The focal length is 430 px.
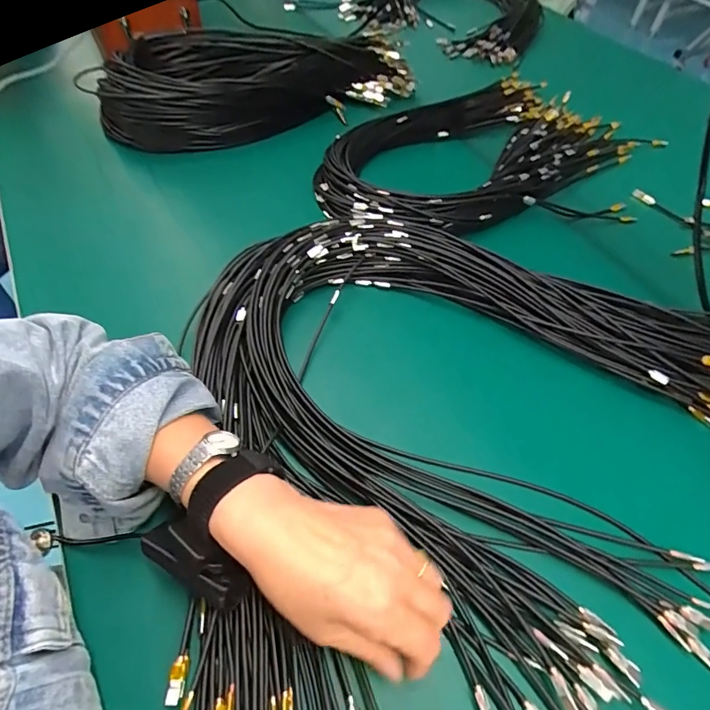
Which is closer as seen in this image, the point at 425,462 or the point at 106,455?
the point at 106,455

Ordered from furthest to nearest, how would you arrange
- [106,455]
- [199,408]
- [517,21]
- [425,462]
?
[517,21]
[425,462]
[199,408]
[106,455]

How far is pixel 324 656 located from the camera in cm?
27.5

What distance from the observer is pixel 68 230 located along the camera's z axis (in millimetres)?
805

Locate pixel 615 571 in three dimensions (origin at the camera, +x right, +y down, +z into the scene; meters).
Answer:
(0.192, 0.160, 0.319)

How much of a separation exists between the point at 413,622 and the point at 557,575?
152 mm

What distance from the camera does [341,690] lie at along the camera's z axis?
266 mm

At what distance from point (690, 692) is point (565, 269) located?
1.492 ft

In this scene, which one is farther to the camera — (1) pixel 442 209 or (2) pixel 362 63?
(2) pixel 362 63

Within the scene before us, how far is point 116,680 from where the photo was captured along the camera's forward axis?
0.269 meters

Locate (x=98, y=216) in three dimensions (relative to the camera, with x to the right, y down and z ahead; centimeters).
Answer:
(-45.8, -24.7, 77.0)

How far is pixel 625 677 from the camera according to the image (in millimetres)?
275

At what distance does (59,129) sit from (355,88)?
1.503 ft

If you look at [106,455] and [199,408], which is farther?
[199,408]

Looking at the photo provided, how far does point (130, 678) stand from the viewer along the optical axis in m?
0.269

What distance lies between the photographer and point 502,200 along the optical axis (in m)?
0.552

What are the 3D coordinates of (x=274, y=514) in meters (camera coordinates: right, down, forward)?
(-0.047, 0.092, 0.249)

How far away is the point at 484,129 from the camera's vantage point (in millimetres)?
683

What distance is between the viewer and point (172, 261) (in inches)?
34.28

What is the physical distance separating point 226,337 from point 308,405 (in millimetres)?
107

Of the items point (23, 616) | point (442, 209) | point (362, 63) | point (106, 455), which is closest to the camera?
point (23, 616)

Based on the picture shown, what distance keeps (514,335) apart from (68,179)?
29.15 inches

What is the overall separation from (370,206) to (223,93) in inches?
11.03
